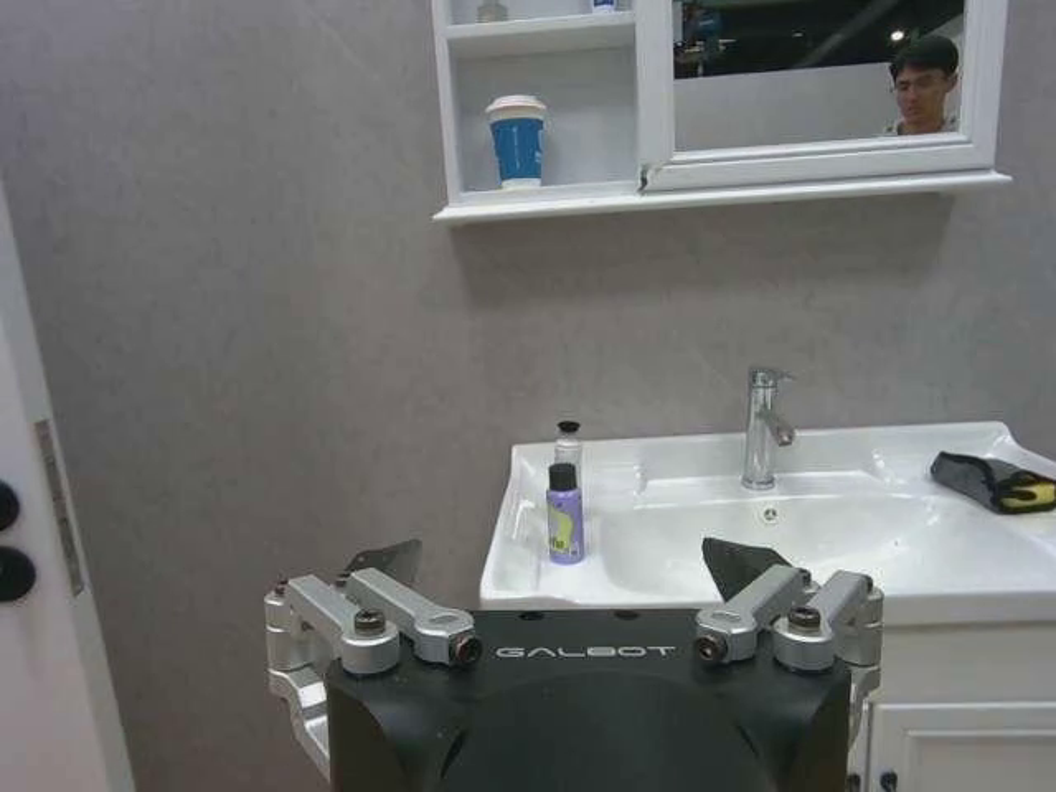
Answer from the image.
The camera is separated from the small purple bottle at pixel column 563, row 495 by 79.2 centimetres.
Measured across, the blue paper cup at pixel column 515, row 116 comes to 6.9 centimetres.
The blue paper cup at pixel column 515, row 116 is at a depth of 92.1 centimetres.
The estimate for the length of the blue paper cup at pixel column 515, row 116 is 12.3 centimetres.
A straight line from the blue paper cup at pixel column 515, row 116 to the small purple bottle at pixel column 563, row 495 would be 54.1 centimetres long.
